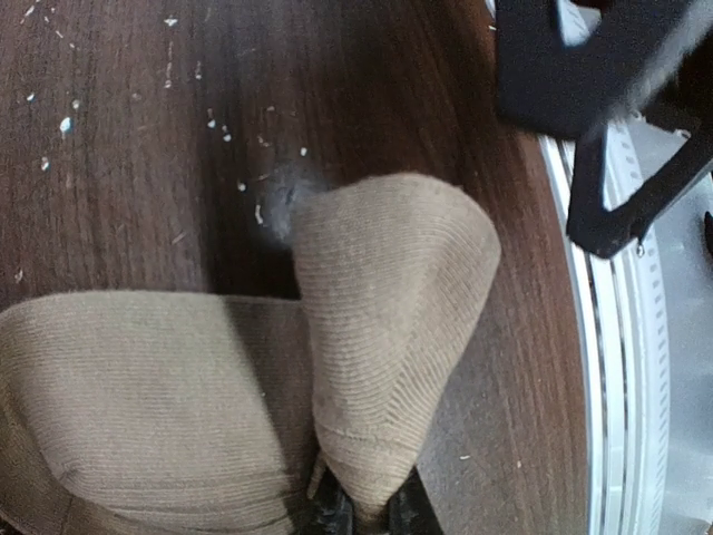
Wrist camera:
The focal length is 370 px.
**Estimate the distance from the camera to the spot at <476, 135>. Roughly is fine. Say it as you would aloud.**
Fourteen centimetres.

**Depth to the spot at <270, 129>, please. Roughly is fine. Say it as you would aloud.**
Ten centimetres.

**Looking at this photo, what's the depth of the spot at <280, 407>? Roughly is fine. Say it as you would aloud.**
Nine centimetres.

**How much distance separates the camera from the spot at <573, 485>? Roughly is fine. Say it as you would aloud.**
Fifteen centimetres.

